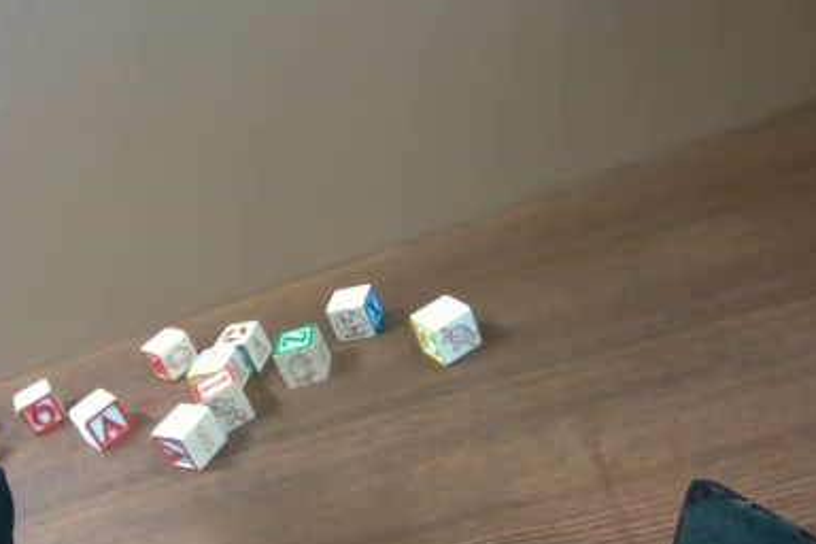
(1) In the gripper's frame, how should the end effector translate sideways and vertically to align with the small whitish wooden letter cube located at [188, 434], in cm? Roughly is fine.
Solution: 10 left; 21 down
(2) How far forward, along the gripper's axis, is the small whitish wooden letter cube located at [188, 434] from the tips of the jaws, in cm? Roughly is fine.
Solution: 28
